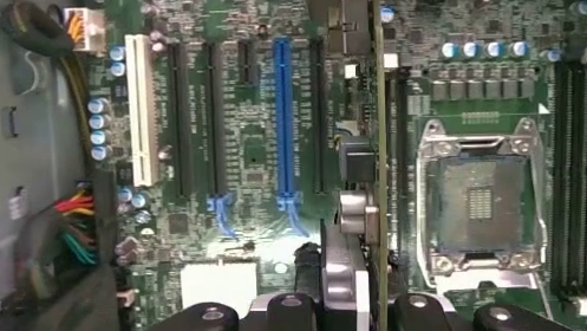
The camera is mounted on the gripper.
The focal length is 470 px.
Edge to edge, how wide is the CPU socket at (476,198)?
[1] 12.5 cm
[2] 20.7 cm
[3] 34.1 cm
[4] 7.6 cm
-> 4
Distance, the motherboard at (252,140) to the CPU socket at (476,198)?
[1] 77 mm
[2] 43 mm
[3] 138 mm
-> 3
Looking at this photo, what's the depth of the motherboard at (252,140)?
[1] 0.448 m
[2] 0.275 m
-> 2
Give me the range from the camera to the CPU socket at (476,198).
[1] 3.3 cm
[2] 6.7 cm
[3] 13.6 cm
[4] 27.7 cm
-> 4
